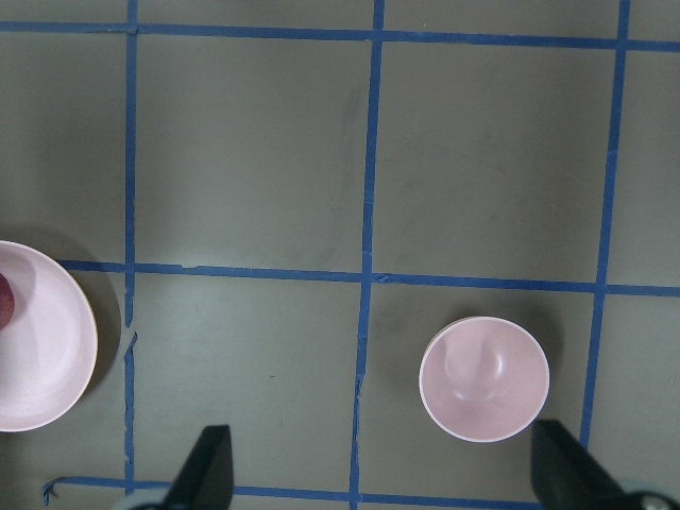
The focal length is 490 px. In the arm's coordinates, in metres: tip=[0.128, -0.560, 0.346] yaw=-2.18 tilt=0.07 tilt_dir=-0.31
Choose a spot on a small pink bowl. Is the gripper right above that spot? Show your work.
Small pink bowl: pixel (482, 377)
Where the gripper would land: (364, 299)
Error right in the picture ≈ 0.121 m
Error up in the picture ≈ -0.084 m
Picture right, in the arm's axes = (cos(yaw), sin(yaw)) = (cos(-2.18), sin(-2.18)) = (-0.572, -0.820)
Picture up, in the arm's axes = (-sin(yaw), cos(yaw)) = (0.820, -0.572)
Move = error right × picture right + error up × picture up = 0.121 × (-0.572, -0.820) + (-0.084) × (0.820, -0.572) = (-0.138, -0.051) m
Goal = tip + move = (0.128, -0.560) + (-0.138, -0.051) = (-0.010, -0.611) m
Distance to move = √((-0.138)² + (-0.051)²) = 0.147 m
Lined up (within 0.02 m)? 0.147 ≥ 0.02, so no
